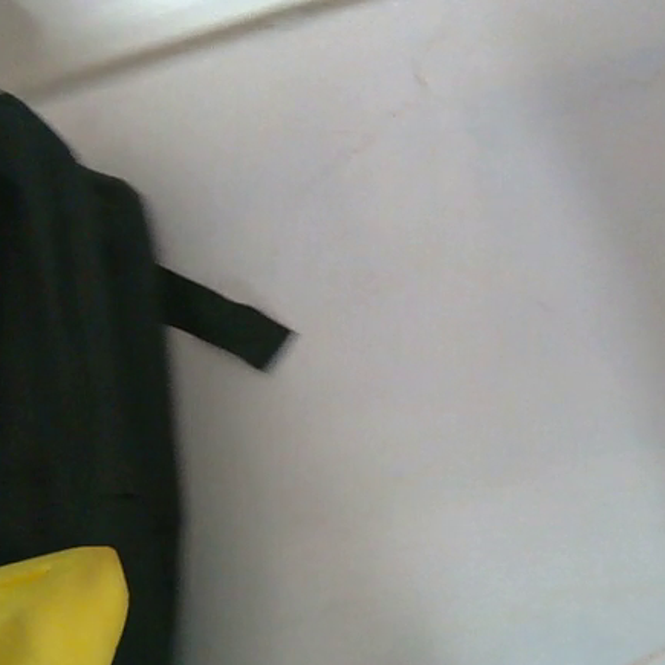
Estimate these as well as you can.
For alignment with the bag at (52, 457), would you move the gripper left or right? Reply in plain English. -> To reach the bag at (52, 457), the hand has to go left.
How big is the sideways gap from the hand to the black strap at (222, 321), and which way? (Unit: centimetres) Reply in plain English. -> The sideways correction needed to align the end effector with the black strap at (222, 321) is 9.8 centimetres left.
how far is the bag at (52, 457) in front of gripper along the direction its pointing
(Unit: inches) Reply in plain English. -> The gripper's remaining advance to be level with the bag at (52, 457) is 4.5 inches.
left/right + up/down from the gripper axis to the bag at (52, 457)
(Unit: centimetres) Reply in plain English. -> The alignment correction needed for the bag at (52, 457) in gripper coordinates is 13.8 centimetres left and 5.8 centimetres down.
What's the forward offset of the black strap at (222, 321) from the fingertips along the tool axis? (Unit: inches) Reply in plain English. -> Along the gripper's pointing direction, the black strap at (222, 321) lies ahead of the fingertips by 8.1 inches.
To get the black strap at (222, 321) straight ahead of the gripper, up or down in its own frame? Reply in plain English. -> For pointing at the black strap at (222, 321), the required vertical shift in the tool frame is down.
